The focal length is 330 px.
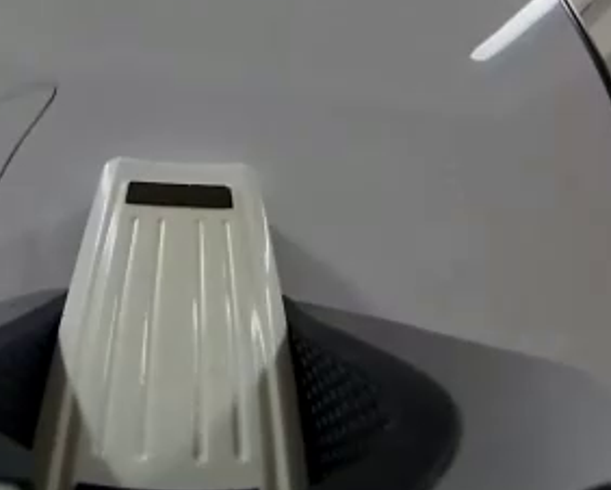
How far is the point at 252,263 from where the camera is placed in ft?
0.307

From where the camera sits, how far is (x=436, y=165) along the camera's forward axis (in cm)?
16.4

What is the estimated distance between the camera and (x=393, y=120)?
0.521 feet

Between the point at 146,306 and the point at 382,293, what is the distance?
0.097 meters

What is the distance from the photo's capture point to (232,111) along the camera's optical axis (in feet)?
0.431

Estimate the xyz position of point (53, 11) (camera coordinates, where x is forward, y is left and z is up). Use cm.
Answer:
(10.2, 12.3, 11.4)

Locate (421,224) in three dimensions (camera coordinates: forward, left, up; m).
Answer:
(0.157, -0.052, 0.007)

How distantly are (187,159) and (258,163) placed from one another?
3.0 centimetres

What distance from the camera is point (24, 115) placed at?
9.7 centimetres

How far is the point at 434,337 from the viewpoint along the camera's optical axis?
154 mm

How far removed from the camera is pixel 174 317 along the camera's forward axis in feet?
0.265

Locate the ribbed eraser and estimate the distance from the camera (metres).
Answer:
(178, 306), 0.082 metres

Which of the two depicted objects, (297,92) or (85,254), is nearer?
(85,254)

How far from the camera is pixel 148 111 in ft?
0.386

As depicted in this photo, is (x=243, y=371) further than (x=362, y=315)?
No

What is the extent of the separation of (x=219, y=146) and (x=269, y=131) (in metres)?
0.023

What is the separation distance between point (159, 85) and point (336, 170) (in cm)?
8.7
